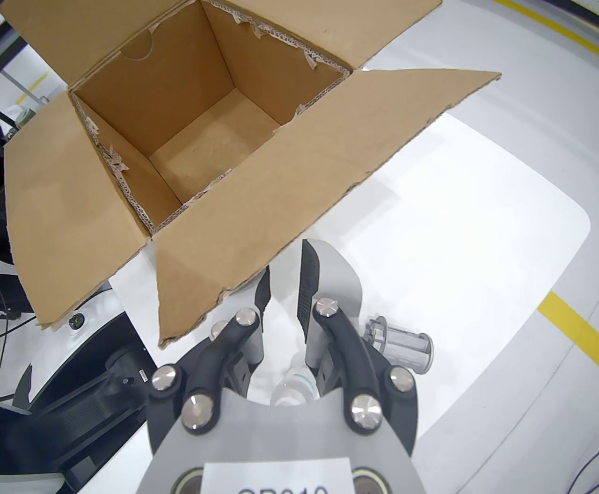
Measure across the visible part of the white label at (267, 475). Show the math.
Actual span ≈ 3.3 cm
Edges: (203, 475), (351, 475)
Span in the image = 351 - 203 = 148 px
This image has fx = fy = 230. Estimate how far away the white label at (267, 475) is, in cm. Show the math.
Depth = focal length · actual span / span in the image = 230 · 3.3 / 148 = 5.1 cm
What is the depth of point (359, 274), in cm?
30.3
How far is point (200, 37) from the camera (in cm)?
33.7
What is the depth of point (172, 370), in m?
0.074
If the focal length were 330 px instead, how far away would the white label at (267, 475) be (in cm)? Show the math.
Depth = focal length · actual span / span in the image = 330 · 3.3 / 148 = 7.4 cm
